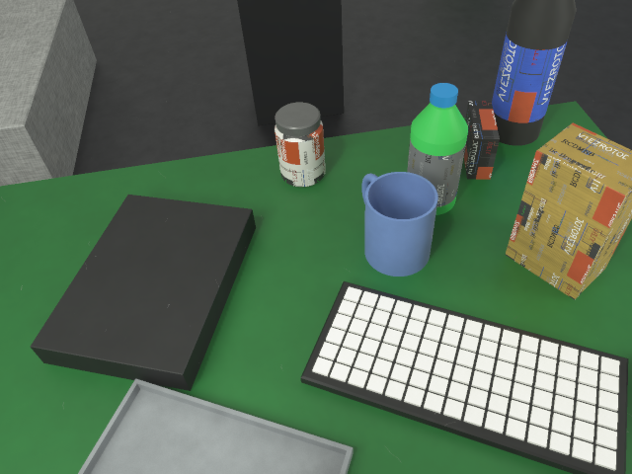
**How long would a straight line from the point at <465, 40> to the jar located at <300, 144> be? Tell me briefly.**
About 68 in, straight-line.

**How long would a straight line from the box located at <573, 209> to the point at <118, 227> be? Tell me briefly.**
About 20 in, straight-line.

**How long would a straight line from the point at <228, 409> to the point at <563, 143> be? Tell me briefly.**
About 17 in, straight-line.

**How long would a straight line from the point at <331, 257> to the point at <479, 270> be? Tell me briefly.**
About 7 in, straight-line.

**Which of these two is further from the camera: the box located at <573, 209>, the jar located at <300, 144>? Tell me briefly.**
The jar, I'd say.

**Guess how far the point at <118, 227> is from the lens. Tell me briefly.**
Roughly 27 in from the viewpoint.

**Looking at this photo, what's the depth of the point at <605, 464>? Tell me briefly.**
Roughly 19 in from the viewpoint.

